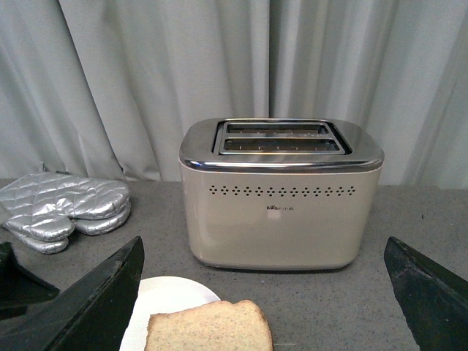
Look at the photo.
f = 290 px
Operator: How far sideways must you move the gripper to be aligned with the toaster? A rough figure will do.
Robot: right: 4 cm
Operator: Along the gripper's pointing direction, would the round white plate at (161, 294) lie beyond a 40 cm advance?
Robot: no
Operator: Say whether the bread is less than 50 cm from the pincer tips.
Robot: yes
Operator: How far must I push the gripper forward so the fingertips line up with the toaster? A rough figure will do.
Robot: 20 cm
